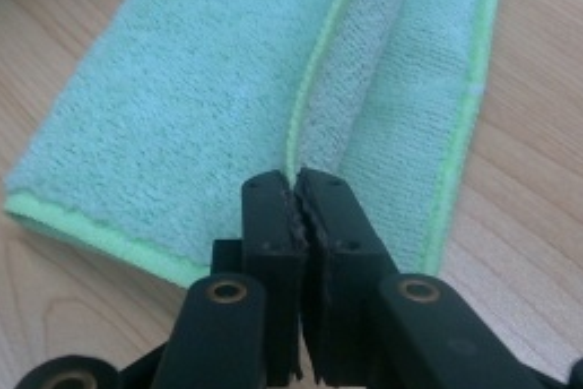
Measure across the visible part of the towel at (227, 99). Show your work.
Actual span ≈ 13.9 cm
Endpoints: (59, 99), (480, 99)
Apparent span = 480 - 59 = 421 px
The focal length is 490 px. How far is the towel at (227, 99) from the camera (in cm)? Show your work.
Distance = focal length × actual span / apparent span = 490 × 13.9 / 421 = 16.2 cm
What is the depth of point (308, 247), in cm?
8.5
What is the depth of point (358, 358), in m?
0.07
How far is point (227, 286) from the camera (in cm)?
7.3
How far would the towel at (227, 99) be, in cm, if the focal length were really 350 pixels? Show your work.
Distance = focal length × actual span / apparent span = 350 × 13.9 / 421 = 11.6 cm
